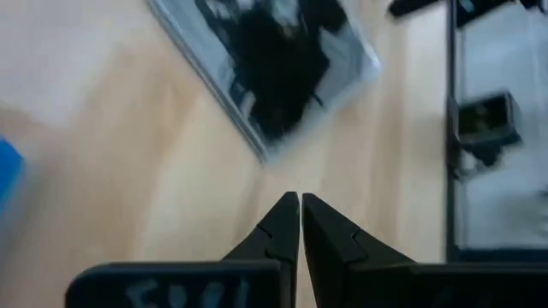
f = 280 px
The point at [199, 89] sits 15.1 cm from the camera.
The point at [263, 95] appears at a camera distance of 17.1 cm.
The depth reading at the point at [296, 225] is 7.6 cm.
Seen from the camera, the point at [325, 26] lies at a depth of 21.6 cm.
